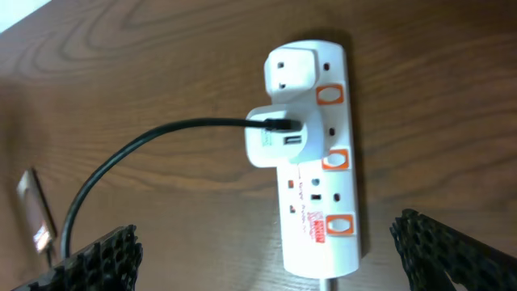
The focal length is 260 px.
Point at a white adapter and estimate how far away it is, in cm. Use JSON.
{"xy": [309, 153], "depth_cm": 19.3}
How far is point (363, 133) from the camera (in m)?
0.225
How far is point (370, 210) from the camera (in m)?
0.224
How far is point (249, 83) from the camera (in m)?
0.280
